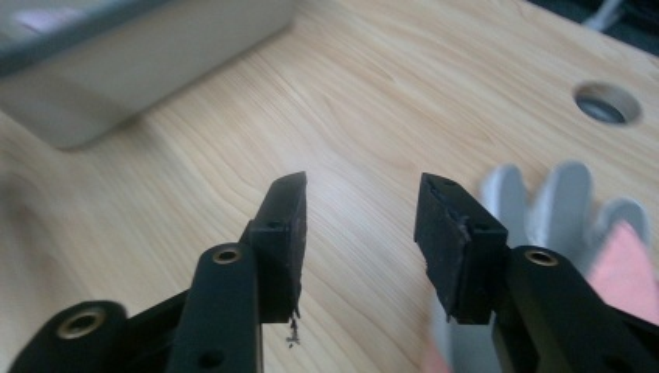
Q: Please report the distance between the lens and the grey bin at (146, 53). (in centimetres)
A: 24.5
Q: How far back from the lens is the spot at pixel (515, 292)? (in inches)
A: 2.5
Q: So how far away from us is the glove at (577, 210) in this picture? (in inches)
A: 7.5
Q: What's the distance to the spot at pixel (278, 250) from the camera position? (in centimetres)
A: 7.3
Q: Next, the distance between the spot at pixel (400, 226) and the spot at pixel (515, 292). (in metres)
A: 0.158
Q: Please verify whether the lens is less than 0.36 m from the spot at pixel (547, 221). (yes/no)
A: Yes
